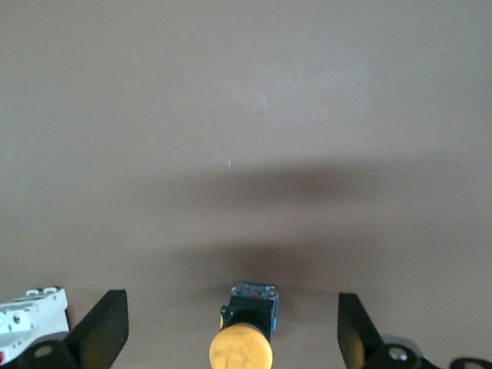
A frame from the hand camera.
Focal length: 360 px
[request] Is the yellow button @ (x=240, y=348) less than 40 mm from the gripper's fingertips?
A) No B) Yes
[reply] A) No
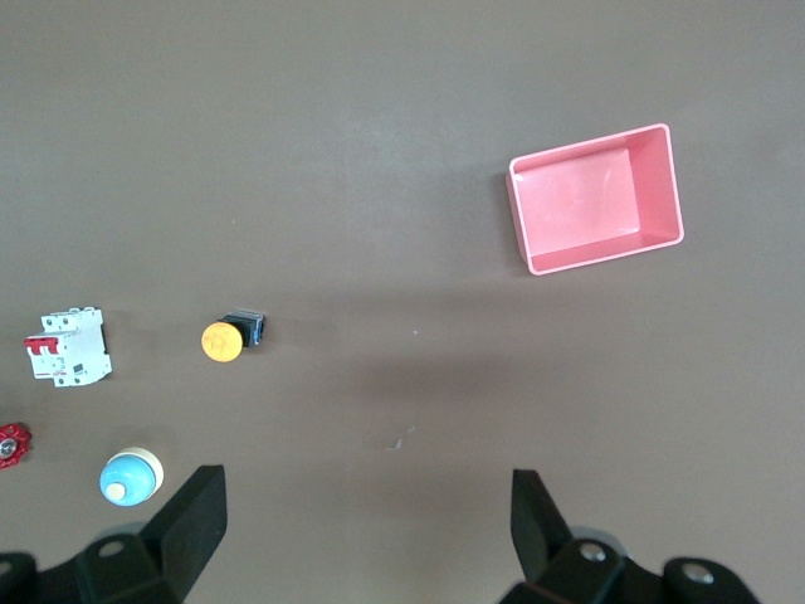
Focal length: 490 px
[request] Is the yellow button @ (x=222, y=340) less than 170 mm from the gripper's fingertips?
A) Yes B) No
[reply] B) No
